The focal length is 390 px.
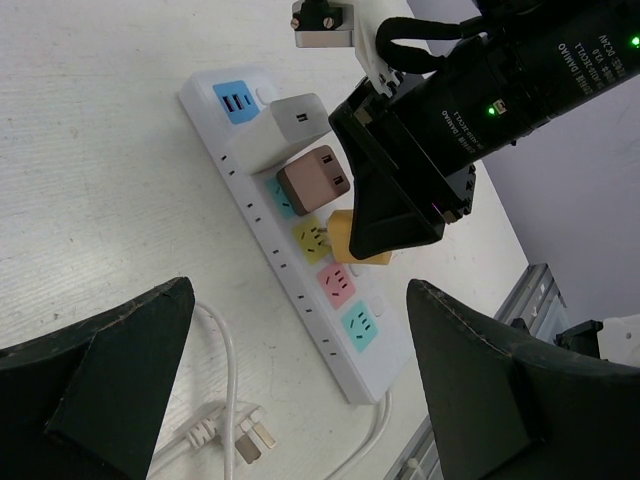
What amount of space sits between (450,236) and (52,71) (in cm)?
46.8

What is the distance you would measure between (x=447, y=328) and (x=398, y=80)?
0.557ft

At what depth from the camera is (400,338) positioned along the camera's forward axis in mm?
364

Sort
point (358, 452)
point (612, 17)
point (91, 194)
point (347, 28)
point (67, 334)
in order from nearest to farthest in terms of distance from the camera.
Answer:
point (67, 334), point (612, 17), point (347, 28), point (91, 194), point (358, 452)

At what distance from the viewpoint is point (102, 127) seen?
0.267 meters

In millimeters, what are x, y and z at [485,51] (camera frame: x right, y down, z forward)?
(85, -95, 191)

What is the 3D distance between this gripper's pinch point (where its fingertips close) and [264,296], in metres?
0.171

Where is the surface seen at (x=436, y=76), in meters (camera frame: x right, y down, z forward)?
(0.067, -0.090, 0.211)

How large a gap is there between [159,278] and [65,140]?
106mm

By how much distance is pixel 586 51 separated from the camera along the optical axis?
168 mm

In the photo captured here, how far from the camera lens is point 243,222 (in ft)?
1.052

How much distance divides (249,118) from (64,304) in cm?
18.7

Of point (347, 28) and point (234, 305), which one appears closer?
point (347, 28)

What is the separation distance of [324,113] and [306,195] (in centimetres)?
6.2

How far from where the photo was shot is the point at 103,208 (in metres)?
0.253

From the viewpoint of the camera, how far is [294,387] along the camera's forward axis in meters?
0.310

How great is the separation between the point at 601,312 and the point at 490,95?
69.6cm

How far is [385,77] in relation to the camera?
8.40 inches

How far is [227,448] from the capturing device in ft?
0.780

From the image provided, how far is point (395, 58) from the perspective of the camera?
0.685 feet

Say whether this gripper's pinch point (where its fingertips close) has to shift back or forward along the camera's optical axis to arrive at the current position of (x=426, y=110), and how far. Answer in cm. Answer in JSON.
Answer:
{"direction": "forward", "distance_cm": 6.2}

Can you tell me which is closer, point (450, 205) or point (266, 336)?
point (450, 205)

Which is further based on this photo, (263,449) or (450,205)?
(263,449)

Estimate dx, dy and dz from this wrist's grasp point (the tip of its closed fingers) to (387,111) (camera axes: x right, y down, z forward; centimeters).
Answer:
(4.5, -8.6, 5.7)

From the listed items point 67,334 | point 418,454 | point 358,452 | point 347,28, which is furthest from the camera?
point 418,454

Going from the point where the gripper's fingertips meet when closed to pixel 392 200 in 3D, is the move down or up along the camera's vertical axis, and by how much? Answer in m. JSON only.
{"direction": "up", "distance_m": 0.044}

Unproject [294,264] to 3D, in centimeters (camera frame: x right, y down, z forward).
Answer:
(-1.4, 1.6, 30.9)
